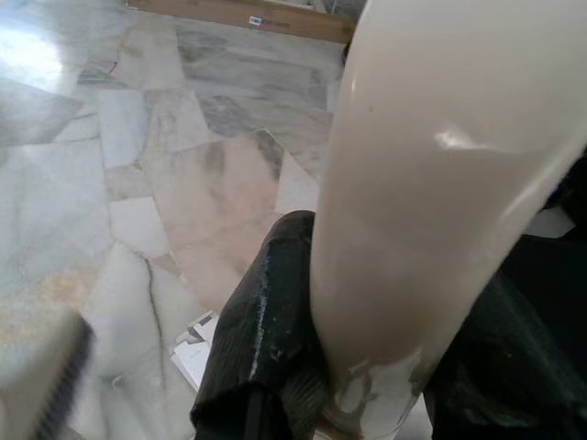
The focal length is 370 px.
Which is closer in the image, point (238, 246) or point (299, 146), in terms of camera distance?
point (238, 246)

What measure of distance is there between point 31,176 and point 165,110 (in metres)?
0.403

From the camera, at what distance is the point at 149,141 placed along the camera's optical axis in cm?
102.6

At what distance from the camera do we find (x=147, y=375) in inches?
26.66

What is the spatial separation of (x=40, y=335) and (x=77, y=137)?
535mm

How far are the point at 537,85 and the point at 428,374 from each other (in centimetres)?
5.0

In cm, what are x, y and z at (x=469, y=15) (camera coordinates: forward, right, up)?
(5.8, 2.7, 3.1)

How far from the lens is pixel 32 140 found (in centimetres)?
94.5

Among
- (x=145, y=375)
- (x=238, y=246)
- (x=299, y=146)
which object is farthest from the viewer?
(x=299, y=146)

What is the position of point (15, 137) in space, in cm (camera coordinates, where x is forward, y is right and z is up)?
(94.0, -70.9, 19.5)

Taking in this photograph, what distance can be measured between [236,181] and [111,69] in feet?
1.983

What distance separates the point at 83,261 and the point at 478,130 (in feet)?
2.880

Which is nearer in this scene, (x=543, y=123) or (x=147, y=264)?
(x=543, y=123)

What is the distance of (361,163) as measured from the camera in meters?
0.070

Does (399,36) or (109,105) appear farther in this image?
(109,105)

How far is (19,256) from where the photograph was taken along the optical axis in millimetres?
768

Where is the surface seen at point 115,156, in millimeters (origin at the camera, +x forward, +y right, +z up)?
(969, -469, 153)

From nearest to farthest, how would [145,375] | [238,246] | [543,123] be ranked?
1. [543,123]
2. [145,375]
3. [238,246]

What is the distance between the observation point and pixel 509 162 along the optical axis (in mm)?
63

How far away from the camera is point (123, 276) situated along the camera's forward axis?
0.786 m

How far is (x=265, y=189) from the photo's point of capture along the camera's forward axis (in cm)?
100.8

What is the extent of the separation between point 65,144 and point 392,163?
109.8 cm

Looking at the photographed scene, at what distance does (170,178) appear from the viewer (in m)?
0.962
